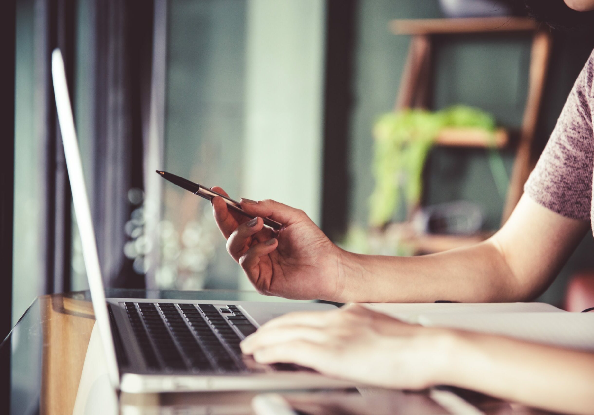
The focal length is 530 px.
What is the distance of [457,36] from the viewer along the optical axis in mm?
2691

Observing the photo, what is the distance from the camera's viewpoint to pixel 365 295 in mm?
787

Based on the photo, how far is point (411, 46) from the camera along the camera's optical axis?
276 cm

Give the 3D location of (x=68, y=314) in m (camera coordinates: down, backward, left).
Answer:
(0.14, -0.67, 0.29)

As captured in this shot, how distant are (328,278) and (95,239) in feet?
1.31

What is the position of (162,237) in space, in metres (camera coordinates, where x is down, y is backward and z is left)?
(0.15, -2.65, 0.67)

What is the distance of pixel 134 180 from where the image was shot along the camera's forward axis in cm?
250

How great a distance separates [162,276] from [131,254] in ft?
0.82

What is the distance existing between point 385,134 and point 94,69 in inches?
52.9

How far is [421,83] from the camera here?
2.62m

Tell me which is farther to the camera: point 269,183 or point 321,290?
point 269,183

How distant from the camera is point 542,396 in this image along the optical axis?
0.40m

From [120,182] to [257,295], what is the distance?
1.62 metres

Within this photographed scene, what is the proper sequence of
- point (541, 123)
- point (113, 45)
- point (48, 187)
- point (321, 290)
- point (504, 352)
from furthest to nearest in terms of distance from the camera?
point (541, 123) > point (113, 45) > point (48, 187) > point (321, 290) > point (504, 352)

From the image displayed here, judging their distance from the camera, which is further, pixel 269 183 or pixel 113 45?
pixel 269 183

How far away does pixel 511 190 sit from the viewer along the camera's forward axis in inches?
96.9

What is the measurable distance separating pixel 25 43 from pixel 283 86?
4.92 ft

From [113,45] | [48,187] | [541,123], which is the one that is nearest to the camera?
[48,187]

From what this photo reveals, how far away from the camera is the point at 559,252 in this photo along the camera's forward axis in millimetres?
867

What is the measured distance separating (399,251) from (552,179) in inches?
64.0

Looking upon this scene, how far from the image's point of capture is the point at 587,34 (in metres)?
2.52

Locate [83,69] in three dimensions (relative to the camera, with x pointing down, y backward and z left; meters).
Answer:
(-0.47, -1.80, 0.72)
